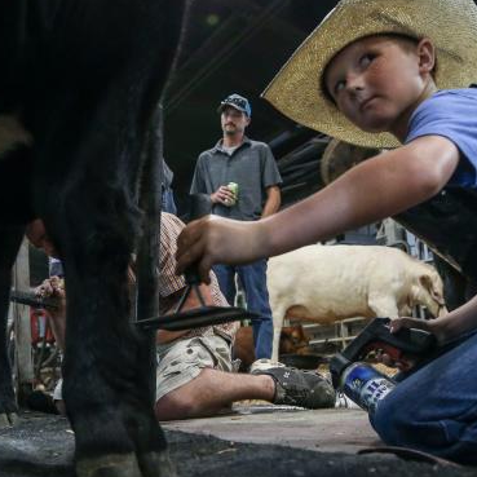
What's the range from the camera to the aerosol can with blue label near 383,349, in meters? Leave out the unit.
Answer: 1.610
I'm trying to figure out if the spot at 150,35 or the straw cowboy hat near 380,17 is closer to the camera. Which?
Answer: spot at 150,35
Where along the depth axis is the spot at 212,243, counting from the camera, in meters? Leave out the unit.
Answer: 1.099
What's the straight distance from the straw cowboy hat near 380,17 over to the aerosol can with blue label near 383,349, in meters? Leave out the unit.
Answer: 0.585
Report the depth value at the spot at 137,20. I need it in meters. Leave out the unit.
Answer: 1.100
